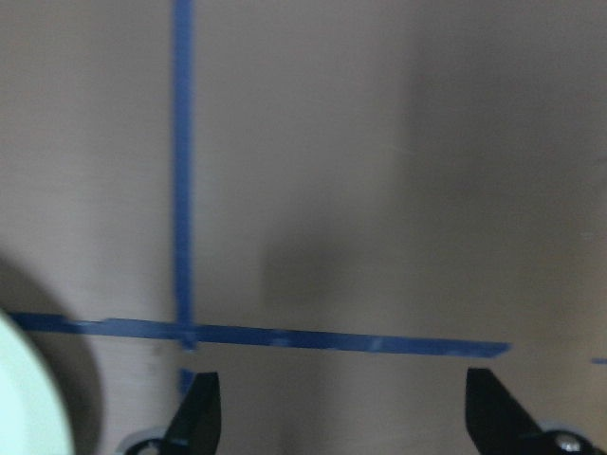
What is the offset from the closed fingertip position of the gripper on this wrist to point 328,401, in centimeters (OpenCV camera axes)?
(0.1, 4.2, 9.5)

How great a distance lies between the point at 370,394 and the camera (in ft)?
0.84

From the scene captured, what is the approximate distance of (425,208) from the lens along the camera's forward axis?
0.799 ft

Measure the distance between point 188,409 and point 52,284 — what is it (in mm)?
152

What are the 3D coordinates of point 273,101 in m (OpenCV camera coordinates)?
(-0.017, -0.067, 0.230)

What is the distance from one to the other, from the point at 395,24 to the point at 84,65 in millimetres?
160

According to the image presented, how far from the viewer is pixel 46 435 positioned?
23.3 cm

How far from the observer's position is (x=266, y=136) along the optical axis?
0.761 feet

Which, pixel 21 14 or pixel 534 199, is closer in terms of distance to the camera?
pixel 21 14

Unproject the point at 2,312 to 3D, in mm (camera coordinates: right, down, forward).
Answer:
(-159, 44, 229)

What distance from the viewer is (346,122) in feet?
0.77

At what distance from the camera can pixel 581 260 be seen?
0.25m

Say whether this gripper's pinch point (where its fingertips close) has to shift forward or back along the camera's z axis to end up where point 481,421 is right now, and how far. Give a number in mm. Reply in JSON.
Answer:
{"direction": "back", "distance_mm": 25}

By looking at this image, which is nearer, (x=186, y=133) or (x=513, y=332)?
(x=186, y=133)

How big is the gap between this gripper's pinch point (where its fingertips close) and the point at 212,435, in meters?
0.05

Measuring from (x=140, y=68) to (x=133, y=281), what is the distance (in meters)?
0.11

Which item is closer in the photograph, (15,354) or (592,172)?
(15,354)

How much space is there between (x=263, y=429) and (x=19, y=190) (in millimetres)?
186

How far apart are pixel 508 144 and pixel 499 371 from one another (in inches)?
5.18

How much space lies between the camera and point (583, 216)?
0.25 m

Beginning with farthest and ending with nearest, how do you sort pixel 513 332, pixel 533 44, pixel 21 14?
pixel 513 332
pixel 533 44
pixel 21 14

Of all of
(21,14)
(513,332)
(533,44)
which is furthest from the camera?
(513,332)

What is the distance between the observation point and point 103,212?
0.23 m

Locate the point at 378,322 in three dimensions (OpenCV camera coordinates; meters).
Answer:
(0.041, 0.053, 0.251)

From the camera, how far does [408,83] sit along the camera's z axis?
23.4 centimetres

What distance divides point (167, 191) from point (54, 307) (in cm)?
8.8

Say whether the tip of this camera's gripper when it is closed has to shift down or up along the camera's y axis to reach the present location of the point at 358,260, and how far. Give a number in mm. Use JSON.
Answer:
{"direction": "up", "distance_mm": 40}
